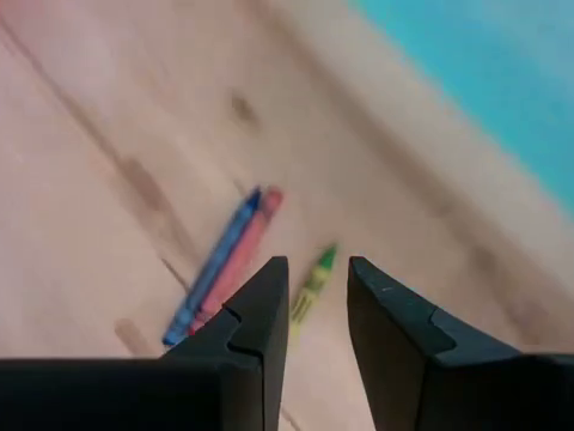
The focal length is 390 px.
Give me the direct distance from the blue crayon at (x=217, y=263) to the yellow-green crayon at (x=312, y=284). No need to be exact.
0.05 meters or so.

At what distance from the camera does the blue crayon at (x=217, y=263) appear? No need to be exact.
Estimated at 0.20 meters.

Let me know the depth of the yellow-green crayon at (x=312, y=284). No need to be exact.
Approximately 0.19 meters.

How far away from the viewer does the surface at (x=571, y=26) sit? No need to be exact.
The surface at (x=571, y=26) sits about 0.19 meters away.

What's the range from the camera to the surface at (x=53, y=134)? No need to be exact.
About 0.21 meters from the camera.

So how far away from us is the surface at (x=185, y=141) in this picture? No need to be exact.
About 0.21 meters from the camera.

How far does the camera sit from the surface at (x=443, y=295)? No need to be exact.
Somewhere near 0.19 meters.

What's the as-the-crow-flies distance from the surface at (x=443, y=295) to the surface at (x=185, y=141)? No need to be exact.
Roughly 0.15 meters.

